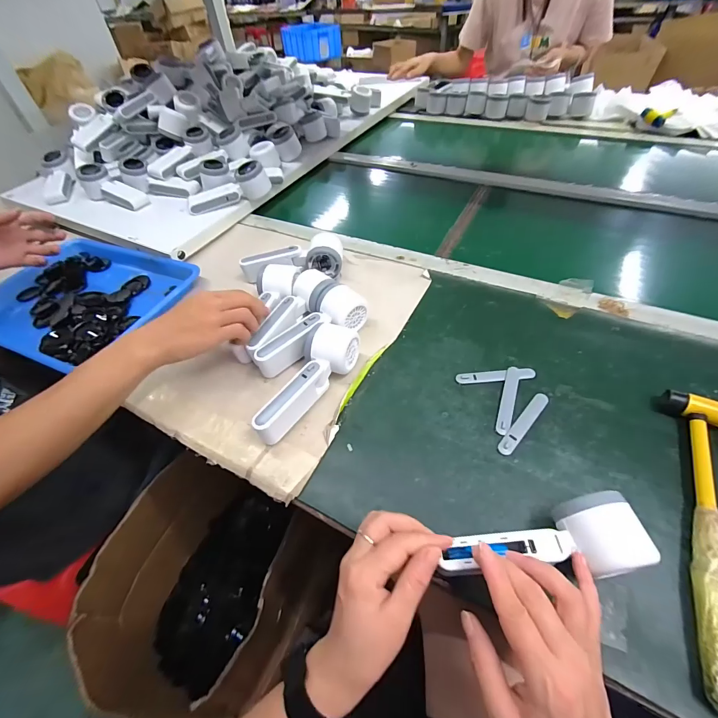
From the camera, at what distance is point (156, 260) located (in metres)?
0.612

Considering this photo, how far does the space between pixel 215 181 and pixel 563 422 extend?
30.22 inches

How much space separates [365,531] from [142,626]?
75.7cm

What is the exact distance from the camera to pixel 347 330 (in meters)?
0.436

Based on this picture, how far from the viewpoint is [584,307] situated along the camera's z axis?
1.597ft

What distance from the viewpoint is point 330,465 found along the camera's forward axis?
0.377 metres

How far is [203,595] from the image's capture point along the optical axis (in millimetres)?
777

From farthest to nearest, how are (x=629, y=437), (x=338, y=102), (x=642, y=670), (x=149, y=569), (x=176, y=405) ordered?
(x=338, y=102) → (x=149, y=569) → (x=176, y=405) → (x=629, y=437) → (x=642, y=670)

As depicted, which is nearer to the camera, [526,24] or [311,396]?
[311,396]

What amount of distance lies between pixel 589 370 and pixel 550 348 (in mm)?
51

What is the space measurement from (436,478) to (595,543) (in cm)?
13.7

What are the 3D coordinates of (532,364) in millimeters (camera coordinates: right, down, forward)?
(220, 7, 440)

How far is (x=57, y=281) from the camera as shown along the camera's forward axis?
62.8 centimetres

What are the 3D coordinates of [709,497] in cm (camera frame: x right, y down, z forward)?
(31.5, 12.5, 31.2)

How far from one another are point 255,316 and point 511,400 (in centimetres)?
32.9

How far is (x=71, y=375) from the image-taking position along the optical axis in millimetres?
362

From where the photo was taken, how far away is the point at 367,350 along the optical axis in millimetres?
471

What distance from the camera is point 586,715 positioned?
204 millimetres

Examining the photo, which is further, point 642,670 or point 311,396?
point 311,396

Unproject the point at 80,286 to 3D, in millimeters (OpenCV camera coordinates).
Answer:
(-489, -127, 609)

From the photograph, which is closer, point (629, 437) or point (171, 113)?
point (629, 437)

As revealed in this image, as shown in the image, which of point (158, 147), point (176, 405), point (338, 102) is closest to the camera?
point (176, 405)

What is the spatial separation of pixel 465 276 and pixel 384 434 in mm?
305
